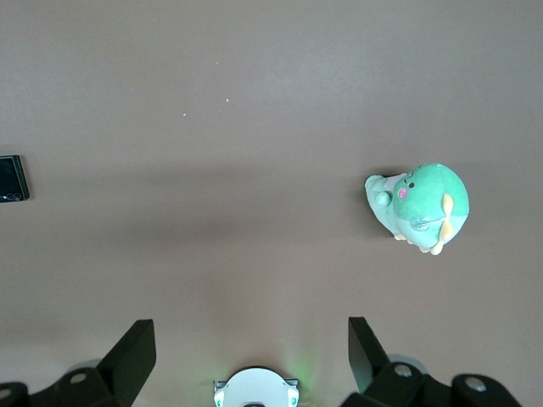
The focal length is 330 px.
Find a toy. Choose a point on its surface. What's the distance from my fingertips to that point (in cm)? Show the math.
Where the fingertips would meet: pixel (251, 324), depth ≈ 16.4 cm
Toy: pixel (421, 205), depth ≈ 45.6 cm
Ahead = object depth − fingertip depth = 45.6 − 16.4 = 29.2 cm
Right of the fingertips ≈ 21.7 cm
Down from the fingertips ≈ -5.9 cm
Total distance = √(ahead² + right² + down²) = √(29.2² + 21.7² + (-5.9)²) = 36.9 cm
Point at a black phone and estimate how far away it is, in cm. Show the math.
Pixel: (13, 188)
Edges: (14, 155), (14, 201)
Apparent span = 201 − 155 = 46 px
Real span ≈ 8.4 cm
Depth = focal length × real span ÷ apparent span = 330 × 8.4 ÷ 46 = 60.3 cm
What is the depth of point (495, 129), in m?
0.593
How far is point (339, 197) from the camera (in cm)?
62.2
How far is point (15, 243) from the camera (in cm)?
63.5
